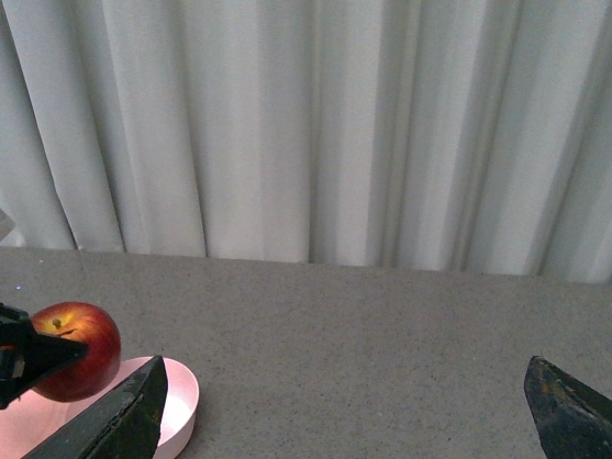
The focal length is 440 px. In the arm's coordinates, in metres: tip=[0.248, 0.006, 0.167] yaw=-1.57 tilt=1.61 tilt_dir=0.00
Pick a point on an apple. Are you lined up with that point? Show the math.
Apple: at (100, 347)
Going straight down, the gripper lands: below the image
Offset right in the image ≈ -0.175 m
Offset up in the image ≈ 0.205 m
Image right, in the arm's axes = (cos(yaw), sin(yaw)) = (cos(-1.57), sin(-1.57)) = (0.001, -1.000)
Image up, in the arm's axes = (-sin(yaw), cos(yaw)) = (1.000, 0.001)
Move = offset right × image right + offset up × image up = -0.175 × (0.001, -1.000) + 0.205 × (1.000, 0.001) = (0.205, 0.175) m
Goal = tip + move = (0.248, 0.006) + (0.205, 0.175) = (0.453, 0.181) m
Length of the move = √(0.205² + 0.175²) = 0.270 m
Lined up (within 0.02 m)? 0.270 ≥ 0.02, so no
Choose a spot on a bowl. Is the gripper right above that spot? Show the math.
Bowl: at (178, 405)
Going straight down, the gripper lands: below the image
Offset right in the image ≈ -0.136 m
Offset up in the image ≈ 0.243 m
Image right, in the arm's axes = (cos(yaw), sin(yaw)) = (cos(-1.57), sin(-1.57)) = (0.001, -1.000)
Image up, in the arm's axes = (-sin(yaw), cos(yaw)) = (1.000, 0.001)
Move = offset right × image right + offset up × image up = -0.136 × (0.001, -1.000) + 0.243 × (1.000, 0.001) = (0.243, 0.136) m
Goal = tip + move = (0.248, 0.006) + (0.243, 0.136) = (0.491, 0.142) m
Length of the move = √(0.243² + 0.136²) = 0.278 m
Lined up (within 0.02 m)? 0.278 ≥ 0.02, so no
